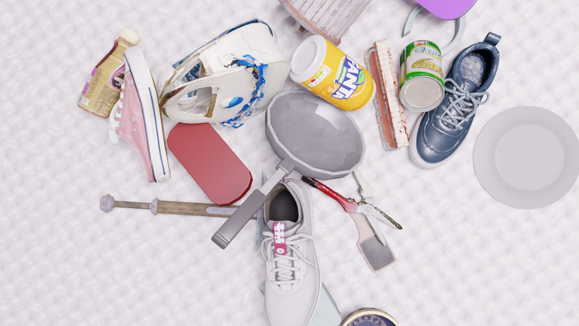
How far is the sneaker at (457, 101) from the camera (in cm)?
68.6
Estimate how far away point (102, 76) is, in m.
0.72
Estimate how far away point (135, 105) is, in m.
0.68
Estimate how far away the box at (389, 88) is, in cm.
70.4
